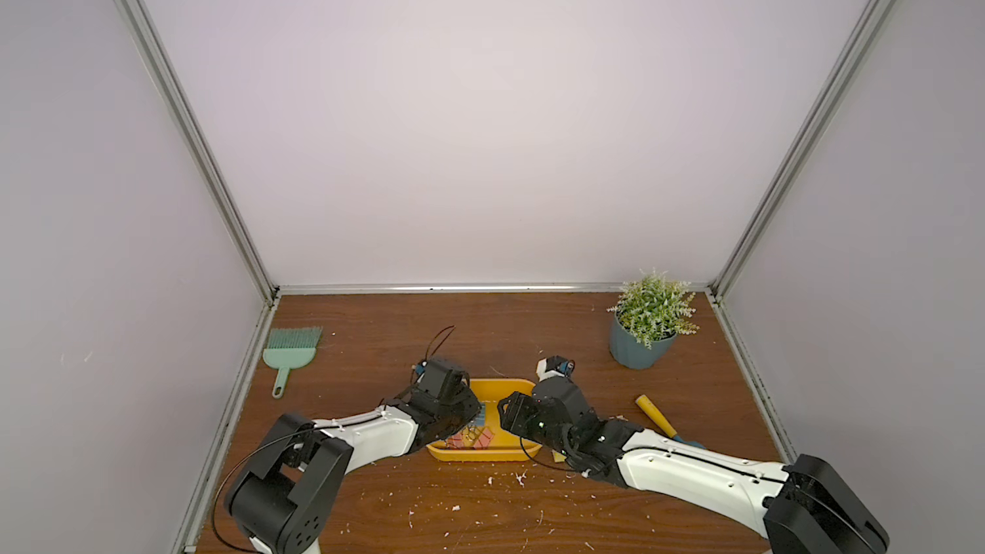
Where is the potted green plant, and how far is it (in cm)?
(650, 311), 95.7 cm
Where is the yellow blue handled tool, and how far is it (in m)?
(643, 402), 0.999 m
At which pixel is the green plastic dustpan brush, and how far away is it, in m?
(288, 348), 1.122 m
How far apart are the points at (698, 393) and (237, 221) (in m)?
1.107
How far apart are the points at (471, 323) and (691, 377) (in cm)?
52.3
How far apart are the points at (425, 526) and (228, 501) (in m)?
0.437
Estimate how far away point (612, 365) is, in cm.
108.5
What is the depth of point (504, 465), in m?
0.932
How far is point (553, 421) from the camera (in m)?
0.664
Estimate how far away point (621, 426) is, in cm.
64.0
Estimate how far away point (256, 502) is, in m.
0.490
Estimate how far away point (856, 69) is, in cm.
83.0
